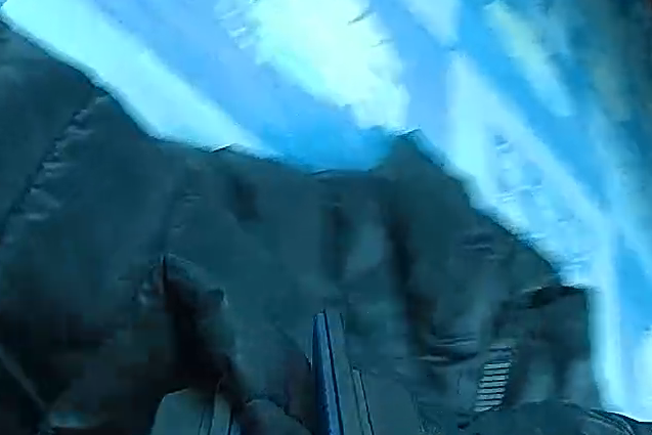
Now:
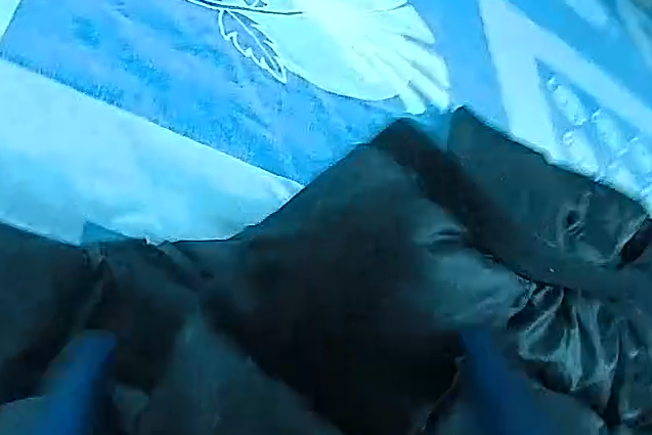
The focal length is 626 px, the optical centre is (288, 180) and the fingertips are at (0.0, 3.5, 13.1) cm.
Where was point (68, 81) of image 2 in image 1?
out of view
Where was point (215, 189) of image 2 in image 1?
[181, 114]
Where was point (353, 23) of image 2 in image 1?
[331, 41]
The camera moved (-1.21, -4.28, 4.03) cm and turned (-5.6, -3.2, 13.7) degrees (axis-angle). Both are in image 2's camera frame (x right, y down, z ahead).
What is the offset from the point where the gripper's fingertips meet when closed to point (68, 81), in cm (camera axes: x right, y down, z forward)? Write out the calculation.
Match in image 1: out of view, so can't triangulate
Estimated depth: about 19.5 cm
Right of the camera: about -7.2 cm
Down from the camera: about -3.3 cm
From the fingertips = (right, down, depth) - fingertips = (-7.2, -3.3, 19.5) - (0.0, 3.5, 13.1) = (-7.2, -6.8, 6.4) cm
Between the fingers? no
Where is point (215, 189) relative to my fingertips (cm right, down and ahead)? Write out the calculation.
Match in image 1: (181, 114)
Lens distortion: small
Without the rotation = (181, 114) rotated by (5.6, 3.2, -13.7) degrees = (195, 76)
Parallax in y = 76 - 189 = -113 px
Pixels from centre = 76 - 180 = -104 px
Depth = (focal length * move down - pixels from centre * move ahead) / parallax = (626 * (-4.28) - (-104) * 4.03) / (-113) = (-2679.28 - (-419.12)) / (-113) = -2260.16 / (-113) = 20.0 cm
Right of the camera = (x - centre x) * depth / focal length = (215 - 288) * 20.0 / 626 = -2.3 cm
Down from the camera = (y - centre y) * depth / focal length = (189 - 180) * 20.0 / 626 = 0.3 cm
From the fingertips = (right, down, depth) - fingertips = (-2.3, 0.3, 20.0) - (0.0, 3.5, 13.1) = (-2.3, -3.2, 6.9) cm
Between the fingers? no
